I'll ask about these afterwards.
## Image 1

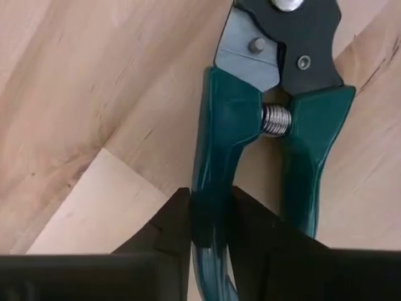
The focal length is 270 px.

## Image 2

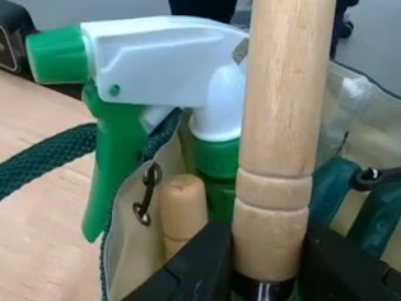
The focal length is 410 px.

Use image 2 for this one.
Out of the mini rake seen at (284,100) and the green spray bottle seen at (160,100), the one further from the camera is the green spray bottle.
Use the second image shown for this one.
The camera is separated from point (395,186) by 14.0 centimeters.
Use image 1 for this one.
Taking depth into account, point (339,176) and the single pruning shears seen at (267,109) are 4.6 centimeters apart.
